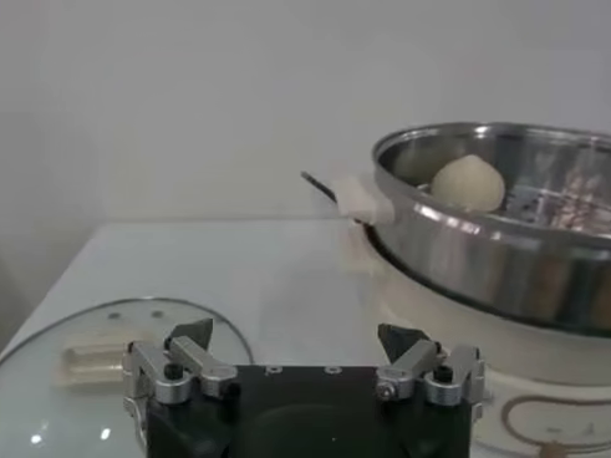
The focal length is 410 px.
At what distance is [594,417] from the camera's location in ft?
1.01

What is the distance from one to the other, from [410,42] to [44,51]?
550 millimetres

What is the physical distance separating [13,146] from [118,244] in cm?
24.1

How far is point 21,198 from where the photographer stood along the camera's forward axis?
0.68 metres

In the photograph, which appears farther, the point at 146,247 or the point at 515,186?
the point at 146,247

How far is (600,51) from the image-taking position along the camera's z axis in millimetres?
651

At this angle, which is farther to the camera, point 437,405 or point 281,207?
point 281,207

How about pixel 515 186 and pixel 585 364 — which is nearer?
pixel 585 364

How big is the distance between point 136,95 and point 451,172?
1.578 ft

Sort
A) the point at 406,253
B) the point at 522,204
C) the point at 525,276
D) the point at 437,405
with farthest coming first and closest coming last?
the point at 522,204 → the point at 406,253 → the point at 525,276 → the point at 437,405

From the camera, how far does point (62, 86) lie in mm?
609

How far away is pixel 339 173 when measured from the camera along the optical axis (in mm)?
717

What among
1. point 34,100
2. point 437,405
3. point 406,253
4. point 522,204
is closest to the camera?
point 437,405

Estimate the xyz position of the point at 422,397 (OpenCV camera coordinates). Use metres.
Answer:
(0.043, 0.063, 0.155)

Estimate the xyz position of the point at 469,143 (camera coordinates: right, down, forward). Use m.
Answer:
(0.187, -0.097, 0.483)

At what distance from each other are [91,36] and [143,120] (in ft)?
0.45

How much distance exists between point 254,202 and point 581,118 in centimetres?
56.2

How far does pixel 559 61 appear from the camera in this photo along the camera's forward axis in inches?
25.75

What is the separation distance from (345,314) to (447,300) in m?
0.24

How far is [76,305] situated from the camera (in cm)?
51.2

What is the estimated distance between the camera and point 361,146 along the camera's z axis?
698 mm

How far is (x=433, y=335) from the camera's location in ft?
1.08

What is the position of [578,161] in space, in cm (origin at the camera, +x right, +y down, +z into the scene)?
(29.0, -7.2, 45.8)
